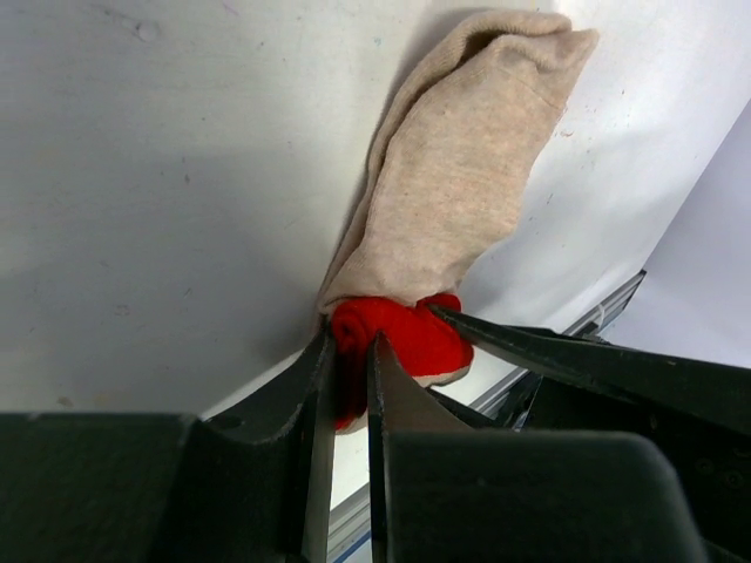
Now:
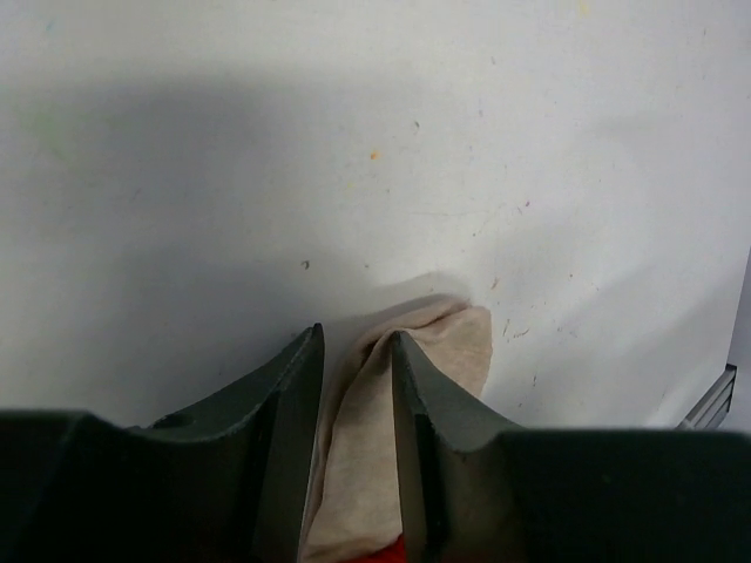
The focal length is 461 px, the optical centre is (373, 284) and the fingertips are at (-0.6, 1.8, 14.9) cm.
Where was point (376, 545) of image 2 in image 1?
[401, 302]
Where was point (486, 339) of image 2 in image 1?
[563, 92]
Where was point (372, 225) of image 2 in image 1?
out of view
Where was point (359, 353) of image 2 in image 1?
[464, 39]
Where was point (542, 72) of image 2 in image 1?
out of view
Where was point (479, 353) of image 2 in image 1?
[551, 106]
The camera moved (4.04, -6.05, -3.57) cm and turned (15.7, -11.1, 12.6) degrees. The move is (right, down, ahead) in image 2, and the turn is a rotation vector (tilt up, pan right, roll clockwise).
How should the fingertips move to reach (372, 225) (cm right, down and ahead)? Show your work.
Same point in image 1: out of view, so can't triangulate
Depth by eye: about 16.0 cm
Right of the camera = (x - centre x) * depth / focal length = (372 - 373) * 16.0 / 461 = 0.0 cm
Down from the camera = (y - centre y) * depth / focal length = (225 - 284) * 16.0 / 461 = -2.0 cm
From the fingertips = (right, down, depth) - fingertips = (0.0, -2.0, 16.0) - (-0.6, 1.8, 14.9) = (0.6, -3.8, 1.1) cm
Between the fingers? no
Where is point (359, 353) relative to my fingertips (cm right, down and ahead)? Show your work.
Same point in image 1: (464, 39)
Lens distortion: small
Corrected for the turn = (464, 39) rotated by (-15.7, 11.1, -12.6) degrees = (506, 154)
Shift in y = 154 - 353 = -199 px
Pixels from centre = 154 - 284 = -130 px
Depth = (focal length * move down - pixels from centre * move ahead) / shift = (461 * (-6.05) - (-130) * (-3.57)) / (-199) = (-2789.05 - 464.1) / (-199) = -3253.15 / (-199) = 16.3 cm
Right of the camera = (x - centre x) * depth / focal length = (359 - 373) * 16.3 / 461 = -0.5 cm
Down from the camera = (y - centre y) * depth / focal length = (353 - 284) * 16.3 / 461 = 2.4 cm
From the fingertips = (right, down, depth) - fingertips = (-0.5, 2.4, 16.3) - (-0.6, 1.8, 14.9) = (0.1, 0.6, 1.4) cm
Between the fingers? maybe
